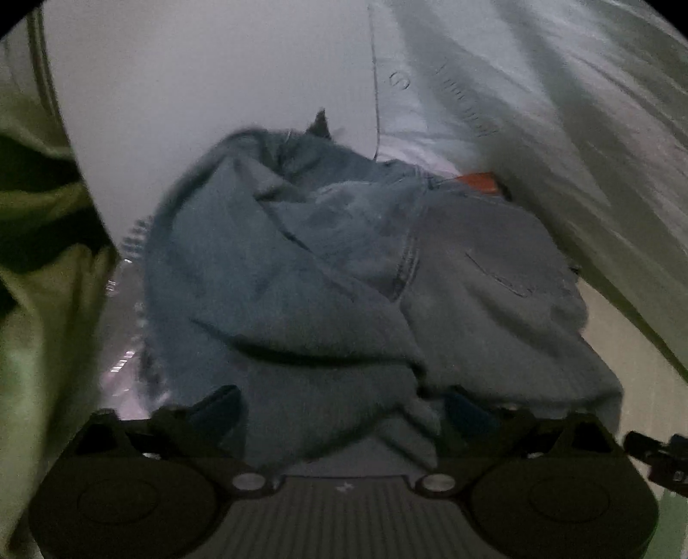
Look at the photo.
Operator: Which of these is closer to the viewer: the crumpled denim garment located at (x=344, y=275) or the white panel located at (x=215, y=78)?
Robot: Looks like the crumpled denim garment.
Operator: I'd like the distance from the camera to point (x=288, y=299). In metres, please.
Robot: Roughly 0.176 m from the viewpoint.
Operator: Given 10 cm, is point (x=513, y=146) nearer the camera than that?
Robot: no
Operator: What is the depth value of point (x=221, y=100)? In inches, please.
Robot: 9.7 in or so.
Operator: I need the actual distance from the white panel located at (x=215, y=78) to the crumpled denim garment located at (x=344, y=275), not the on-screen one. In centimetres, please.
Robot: I get 23.9 cm.
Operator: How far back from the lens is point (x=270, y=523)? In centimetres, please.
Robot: It's 4.7 cm away.
